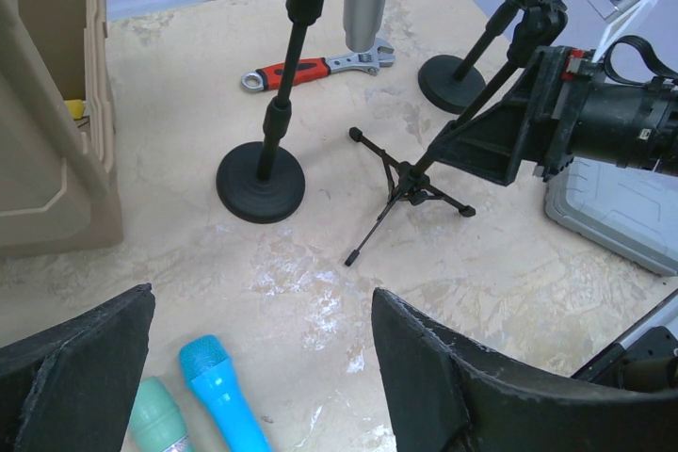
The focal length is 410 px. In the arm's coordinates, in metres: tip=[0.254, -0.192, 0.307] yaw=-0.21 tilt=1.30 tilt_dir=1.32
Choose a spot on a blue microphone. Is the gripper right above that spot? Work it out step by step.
Blue microphone: pixel (207, 369)
Spot straight below the gripper: (231, 375)
Error right in the image ≈ -0.022 m
Error up in the image ≈ 0.004 m
Image right, in the arm's axes = (cos(yaw), sin(yaw)) = (cos(-0.21), sin(-0.21)) = (0.978, -0.208)
Image up, in the arm's axes = (-sin(yaw), cos(yaw)) = (0.208, 0.978)
Move = error right * image right + error up * image up = -0.022 * (0.978, -0.208) + 0.004 * (0.208, 0.978) = (-0.021, 0.008) m
Goal = tip + move = (0.254, -0.192) + (-0.021, 0.008) = (0.233, -0.184) m
Length of the move = sqrt((-0.021)^2 + 0.008^2) = 0.022 m
Lined up (within 0.02 m)? 0.022 >= 0.02, so no
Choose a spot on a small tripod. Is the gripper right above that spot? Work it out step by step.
Small tripod: pixel (412, 190)
Spot straight below the gripper: (231, 375)
Error right in the image ≈ 0.198 m
Error up in the image ≈ 0.206 m
Image right, in the arm's axes = (cos(yaw), sin(yaw)) = (cos(-0.21), sin(-0.21)) = (0.978, -0.208)
Image up, in the arm's axes = (-sin(yaw), cos(yaw)) = (0.208, 0.978)
Move = error right * image right + error up * image up = 0.198 * (0.978, -0.208) + 0.206 * (0.208, 0.978) = (0.236, 0.160) m
Goal = tip + move = (0.254, -0.192) + (0.236, 0.160) = (0.490, -0.032) m
Length of the move = sqrt(0.236^2 + 0.160^2) = 0.285 m
Lined up (within 0.02 m)? 0.285 >= 0.02, so no
